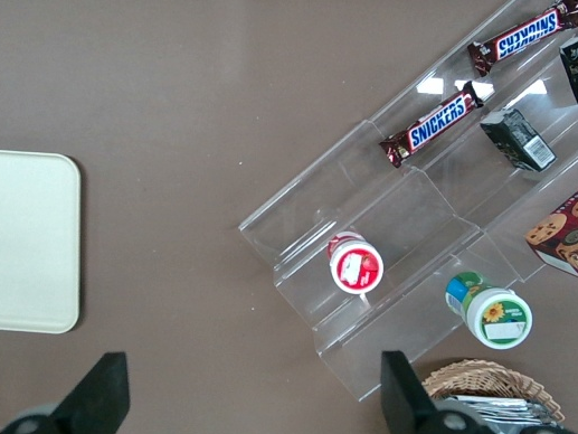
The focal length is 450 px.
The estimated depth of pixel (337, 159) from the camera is fifty-nine centimetres.
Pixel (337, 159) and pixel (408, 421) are fifty centimetres apart.
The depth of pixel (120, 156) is sixty centimetres.
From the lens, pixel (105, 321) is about sixty-four centimetres away.
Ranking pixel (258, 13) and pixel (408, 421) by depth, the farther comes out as pixel (258, 13).
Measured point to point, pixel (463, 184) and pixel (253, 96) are thirty centimetres apart.
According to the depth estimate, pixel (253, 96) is fifty-eight centimetres from the camera.
